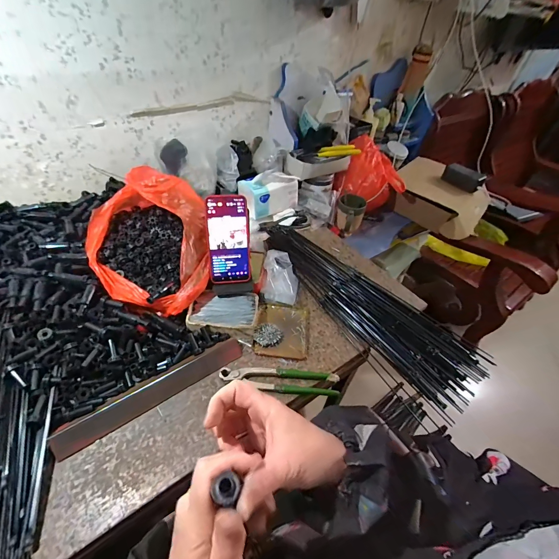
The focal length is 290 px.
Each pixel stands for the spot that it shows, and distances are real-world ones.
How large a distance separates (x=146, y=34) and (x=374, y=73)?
0.788 metres

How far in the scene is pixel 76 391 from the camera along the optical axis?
0.436 metres

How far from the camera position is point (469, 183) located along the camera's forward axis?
105.6cm

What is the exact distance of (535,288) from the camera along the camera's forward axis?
107.1 cm

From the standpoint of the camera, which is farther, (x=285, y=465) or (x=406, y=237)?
(x=406, y=237)

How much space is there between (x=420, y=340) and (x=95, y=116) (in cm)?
82.0

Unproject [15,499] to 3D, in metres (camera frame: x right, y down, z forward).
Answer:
(-0.314, 0.262, 0.343)

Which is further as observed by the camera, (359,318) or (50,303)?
(359,318)

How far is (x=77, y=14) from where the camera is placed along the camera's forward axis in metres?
0.521

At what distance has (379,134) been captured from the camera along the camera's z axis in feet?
3.699

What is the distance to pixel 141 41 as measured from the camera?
599 mm

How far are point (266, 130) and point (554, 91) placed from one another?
2126 millimetres

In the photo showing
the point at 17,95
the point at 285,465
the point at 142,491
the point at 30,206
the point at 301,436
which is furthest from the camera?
the point at 30,206

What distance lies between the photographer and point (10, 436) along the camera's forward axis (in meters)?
0.377

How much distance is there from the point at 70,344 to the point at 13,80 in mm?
495

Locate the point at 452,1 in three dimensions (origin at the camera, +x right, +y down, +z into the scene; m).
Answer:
(0.564, -0.905, 0.940)

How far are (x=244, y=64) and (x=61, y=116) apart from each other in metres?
0.444

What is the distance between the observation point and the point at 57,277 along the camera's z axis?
512mm

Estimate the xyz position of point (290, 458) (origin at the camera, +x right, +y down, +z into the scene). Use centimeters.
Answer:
(0.9, 13.9, 22.4)

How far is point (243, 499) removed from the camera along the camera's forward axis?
185mm

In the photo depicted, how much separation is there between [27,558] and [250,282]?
0.461 meters

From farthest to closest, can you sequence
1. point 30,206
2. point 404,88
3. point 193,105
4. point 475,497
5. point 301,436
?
point 404,88 > point 193,105 > point 30,206 > point 475,497 > point 301,436

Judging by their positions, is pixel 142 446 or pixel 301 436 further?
pixel 142 446
